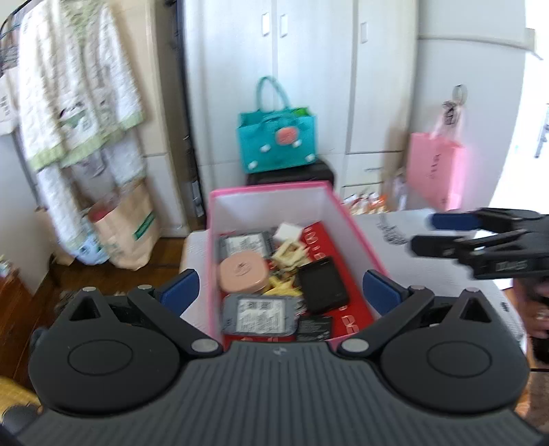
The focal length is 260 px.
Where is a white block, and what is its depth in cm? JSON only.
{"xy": [287, 232], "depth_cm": 46.2}
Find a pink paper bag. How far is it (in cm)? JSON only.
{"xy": [436, 172], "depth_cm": 94.0}
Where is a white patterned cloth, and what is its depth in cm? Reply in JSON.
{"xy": [446, 285], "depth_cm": 38.8}
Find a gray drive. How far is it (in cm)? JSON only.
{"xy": [259, 315], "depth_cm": 32.9}
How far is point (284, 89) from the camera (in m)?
1.021
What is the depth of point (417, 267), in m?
0.430
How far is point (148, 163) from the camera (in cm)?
120.0
